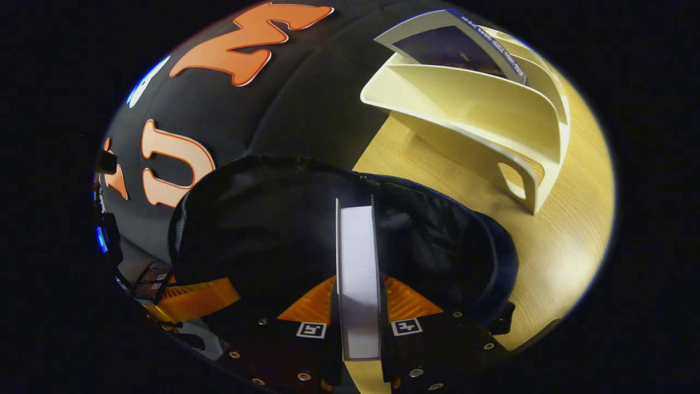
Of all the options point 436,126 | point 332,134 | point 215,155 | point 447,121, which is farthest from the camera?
point 332,134

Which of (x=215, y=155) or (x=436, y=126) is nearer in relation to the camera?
(x=436, y=126)

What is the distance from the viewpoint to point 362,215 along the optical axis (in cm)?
15.2

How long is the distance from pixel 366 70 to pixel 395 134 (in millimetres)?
208

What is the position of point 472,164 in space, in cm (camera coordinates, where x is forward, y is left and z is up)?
(17.0, -14.5, 5.1)

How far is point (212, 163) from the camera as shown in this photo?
0.310 metres

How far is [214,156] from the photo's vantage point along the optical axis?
0.304m

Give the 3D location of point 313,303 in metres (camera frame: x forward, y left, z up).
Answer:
(0.093, 0.024, -0.074)

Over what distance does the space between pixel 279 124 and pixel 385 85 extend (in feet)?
0.836

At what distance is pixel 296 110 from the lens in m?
0.331

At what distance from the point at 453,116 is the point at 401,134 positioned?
0.161 metres

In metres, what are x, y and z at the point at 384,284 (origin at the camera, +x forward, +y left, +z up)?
(0.117, -0.025, -0.070)

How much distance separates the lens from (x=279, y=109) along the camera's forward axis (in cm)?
31.2

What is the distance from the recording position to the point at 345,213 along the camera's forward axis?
15.5 cm

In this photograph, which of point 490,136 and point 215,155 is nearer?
point 490,136

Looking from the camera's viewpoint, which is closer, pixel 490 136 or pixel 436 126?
pixel 436 126

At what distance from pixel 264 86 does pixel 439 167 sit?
39.4 centimetres

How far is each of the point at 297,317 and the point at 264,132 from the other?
39.5 centimetres

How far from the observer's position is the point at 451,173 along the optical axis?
0.792 ft

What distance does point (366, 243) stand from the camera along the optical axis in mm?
137

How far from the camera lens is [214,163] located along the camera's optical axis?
0.312 m

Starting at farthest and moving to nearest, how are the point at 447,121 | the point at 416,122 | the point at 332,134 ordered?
the point at 332,134
the point at 447,121
the point at 416,122

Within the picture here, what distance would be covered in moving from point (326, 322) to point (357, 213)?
0.103m
